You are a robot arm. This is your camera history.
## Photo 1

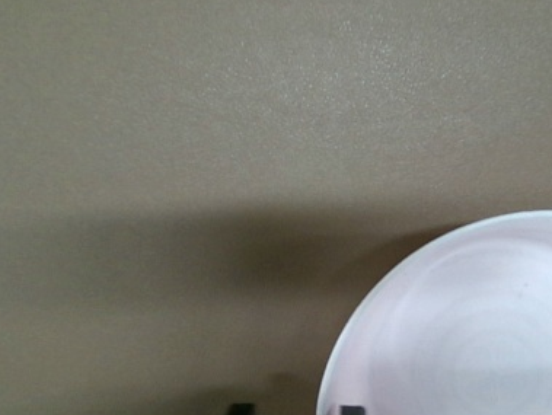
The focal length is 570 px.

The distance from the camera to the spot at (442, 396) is 19cm.
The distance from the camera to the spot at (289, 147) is 19cm.
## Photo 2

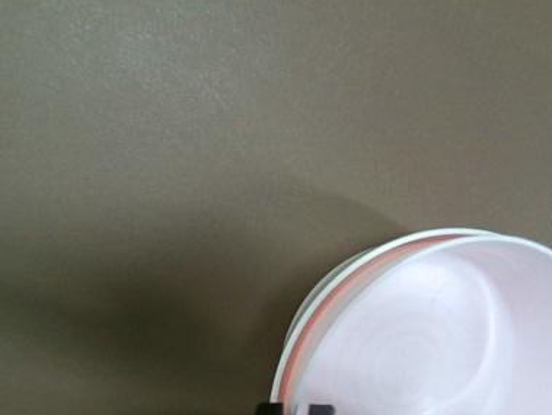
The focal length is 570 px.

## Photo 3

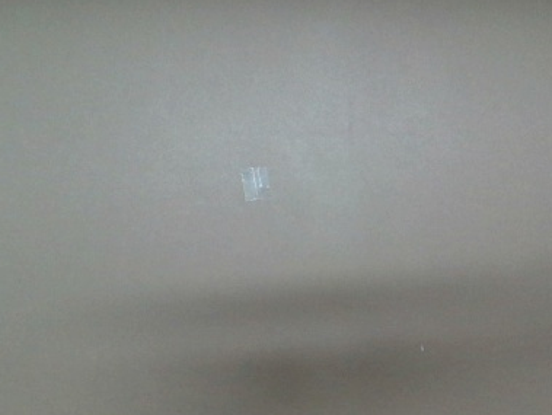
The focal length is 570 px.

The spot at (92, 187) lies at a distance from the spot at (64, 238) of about 5cm.
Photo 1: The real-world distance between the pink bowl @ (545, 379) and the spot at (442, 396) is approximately 4cm.
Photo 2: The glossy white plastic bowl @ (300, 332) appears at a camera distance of 18cm.
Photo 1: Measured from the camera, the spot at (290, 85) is 18cm away.
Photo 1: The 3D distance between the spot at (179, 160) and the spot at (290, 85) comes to 4cm.
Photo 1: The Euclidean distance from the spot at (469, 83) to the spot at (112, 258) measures 13cm.
